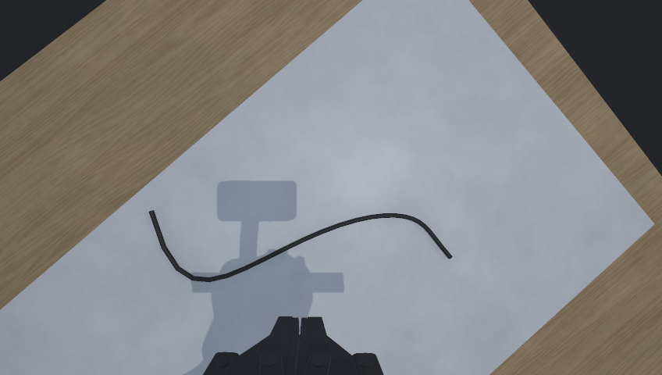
From this vantage point, how far off is the point at column 327, row 212?
11.5 in
i need the depth for the point at column 458, row 301
11.8 in
How far would I have to move to get from the point at column 134, row 171 to the point at column 411, row 294 in a straight line?
11.9 in
Estimate depth: the point at column 92, row 34.
11.2 in
At what distance from the camera does the point at column 34, row 162 appear?
11.1 in
Please report the distance between the lens and the point at column 134, row 171.
11.3 in
How far away does the point at column 377, row 114 sit from the point where this was shot?
11.6 in
i need the depth for the point at column 411, row 294
11.7 in
